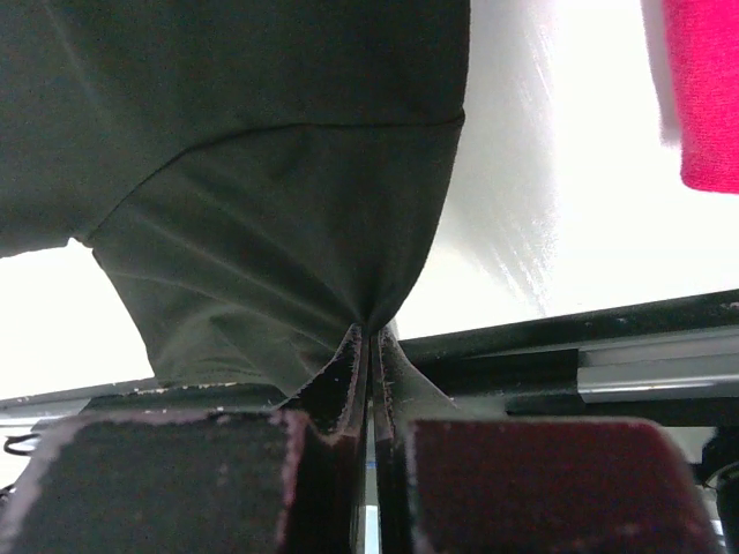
Question: Which one's nearer, point (28, 156) or point (351, 164)? Answer in JSON.
Answer: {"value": "point (351, 164)"}

Question: How far back from the lens is point (107, 20), in cm? Answer in JSON.
Answer: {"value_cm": 13.9}

Question: From this vantage point, how far off is point (60, 361), in cm? Answer in JSON.
Answer: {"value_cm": 38.0}

